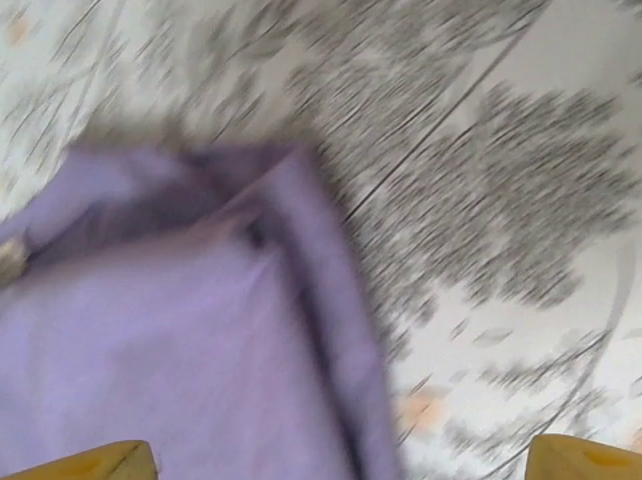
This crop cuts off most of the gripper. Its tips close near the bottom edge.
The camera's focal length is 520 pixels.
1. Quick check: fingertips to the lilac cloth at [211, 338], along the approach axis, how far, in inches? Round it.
Roughly 3 inches.
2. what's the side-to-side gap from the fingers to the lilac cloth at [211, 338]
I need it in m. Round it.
For the lilac cloth at [211, 338]: 0.04 meters to the left.
